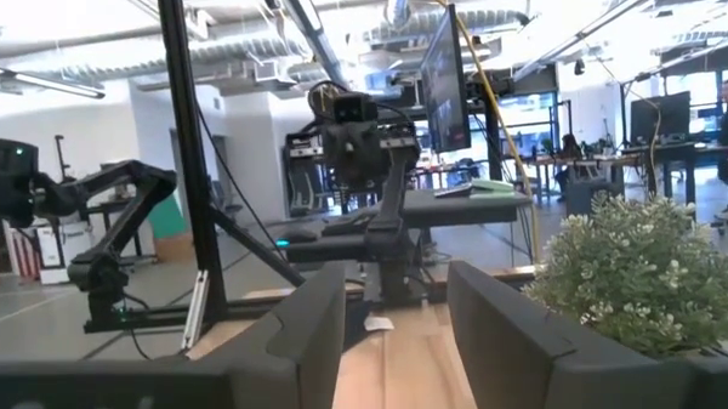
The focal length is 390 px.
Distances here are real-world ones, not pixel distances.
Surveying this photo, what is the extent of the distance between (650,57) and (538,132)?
1489mm

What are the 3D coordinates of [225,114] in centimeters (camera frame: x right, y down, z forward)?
(-182.3, -117.8, 514.5)

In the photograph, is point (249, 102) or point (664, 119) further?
point (249, 102)

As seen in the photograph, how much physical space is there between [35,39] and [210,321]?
5.010m

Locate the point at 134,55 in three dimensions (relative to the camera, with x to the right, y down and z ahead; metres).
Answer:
(-2.625, -1.703, 4.451)

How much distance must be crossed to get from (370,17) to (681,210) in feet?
13.791

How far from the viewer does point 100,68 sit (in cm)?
455.0

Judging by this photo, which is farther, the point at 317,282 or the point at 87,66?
the point at 87,66

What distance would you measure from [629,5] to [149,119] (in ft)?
19.154

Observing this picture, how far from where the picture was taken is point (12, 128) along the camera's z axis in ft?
15.843

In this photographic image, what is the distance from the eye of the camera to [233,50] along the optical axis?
4.158 m

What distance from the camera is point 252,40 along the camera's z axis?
13.298 feet

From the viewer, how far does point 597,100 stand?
473.0 centimetres

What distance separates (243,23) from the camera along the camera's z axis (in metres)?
4.038

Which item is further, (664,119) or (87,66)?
(87,66)

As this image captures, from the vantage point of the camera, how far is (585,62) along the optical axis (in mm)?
4727

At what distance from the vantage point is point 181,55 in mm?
701

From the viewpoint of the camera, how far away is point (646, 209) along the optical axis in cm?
35.6

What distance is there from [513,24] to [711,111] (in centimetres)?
223.3

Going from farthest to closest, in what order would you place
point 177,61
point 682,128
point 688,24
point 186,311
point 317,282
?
point 688,24
point 682,128
point 186,311
point 177,61
point 317,282

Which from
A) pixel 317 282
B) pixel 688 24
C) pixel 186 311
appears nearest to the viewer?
pixel 317 282

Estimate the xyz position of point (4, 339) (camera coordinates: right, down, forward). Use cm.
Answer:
(-280.7, 105.2, 303.6)

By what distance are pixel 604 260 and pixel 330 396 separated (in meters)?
0.353
